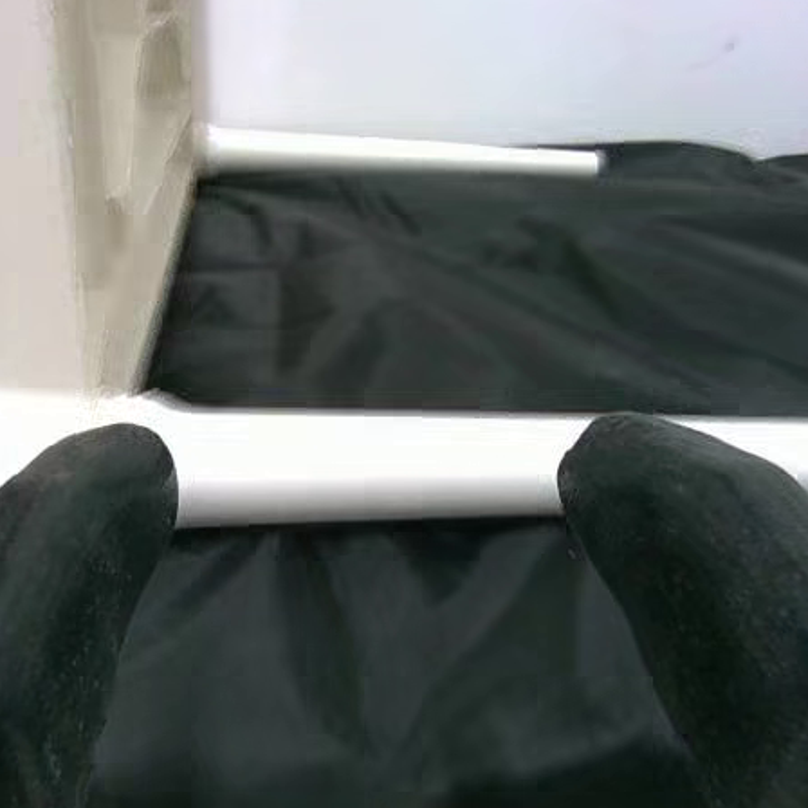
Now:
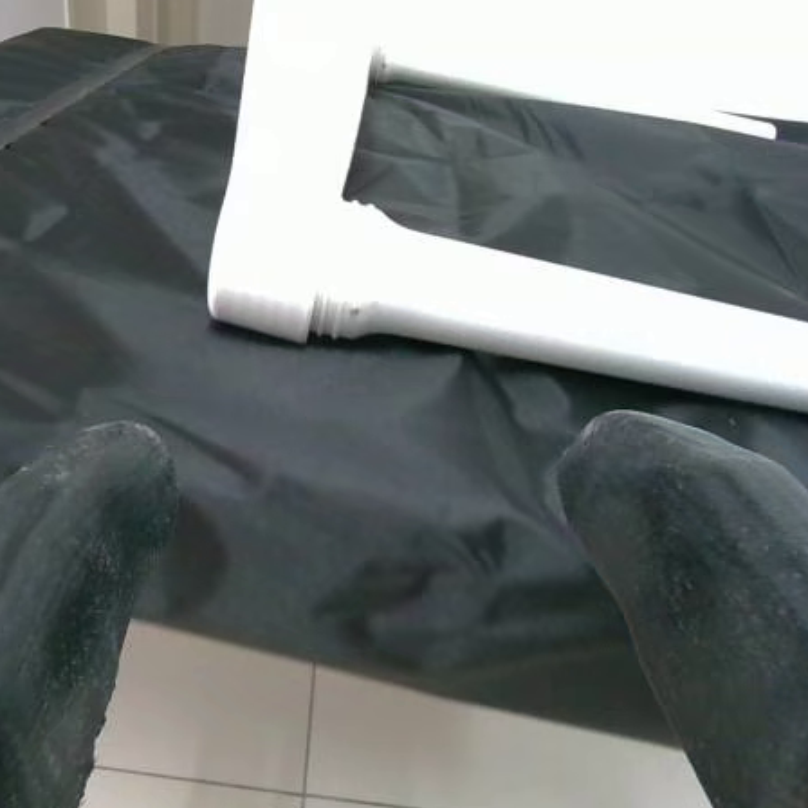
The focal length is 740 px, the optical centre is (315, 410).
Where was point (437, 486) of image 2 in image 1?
[256, 715]
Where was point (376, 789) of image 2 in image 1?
out of view
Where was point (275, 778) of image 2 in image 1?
out of view
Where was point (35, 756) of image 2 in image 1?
on the gripper
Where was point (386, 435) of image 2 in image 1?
[196, 660]
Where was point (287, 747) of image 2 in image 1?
out of view
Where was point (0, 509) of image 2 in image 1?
on the gripper
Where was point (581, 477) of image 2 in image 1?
on the gripper
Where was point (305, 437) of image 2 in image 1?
hidden
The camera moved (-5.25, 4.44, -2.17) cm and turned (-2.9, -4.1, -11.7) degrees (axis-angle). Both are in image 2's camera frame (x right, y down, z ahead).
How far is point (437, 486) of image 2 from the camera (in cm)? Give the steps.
Match in image 1: (256, 715)
Lens distortion: small
Without the rotation = (256, 715) rotated by (2.9, 4.1, 11.7) degrees = (254, 658)
Parallax in x = 254 - 437 = -183 px
Pixels from centre = 254 - 315 = -61 px
Depth = (focal length * move right - pixels from centre * move ahead) / parallax = (740 * (-5.25) - (-61) * (-2.17)) / (-183) = (-3885 - 132.37) / (-183) = -4017.37 / (-183) = 22.0 cm
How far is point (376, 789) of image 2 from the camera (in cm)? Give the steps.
Match in image 1: out of view, so can't triangulate
Depth: about 84.7 cm
